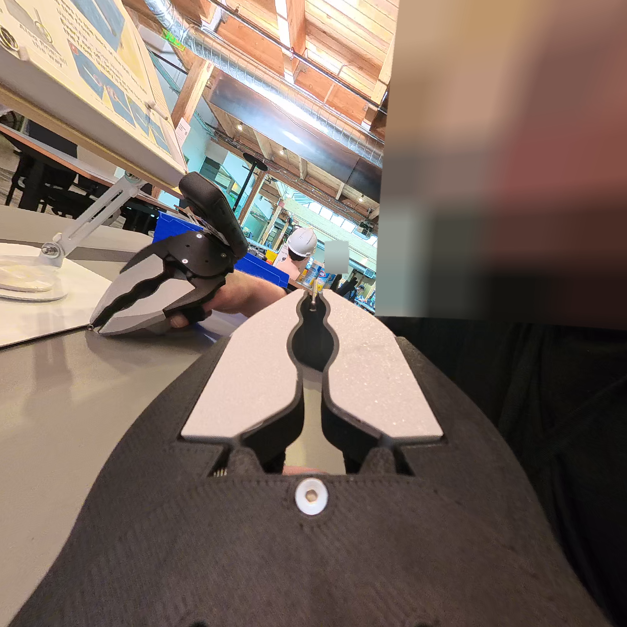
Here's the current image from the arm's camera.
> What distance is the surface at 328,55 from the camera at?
344.0 centimetres.
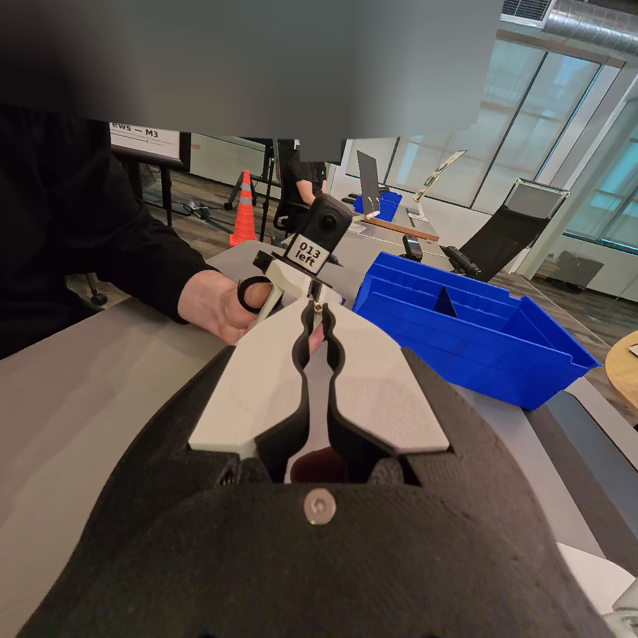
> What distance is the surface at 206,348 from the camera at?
33.6 centimetres.
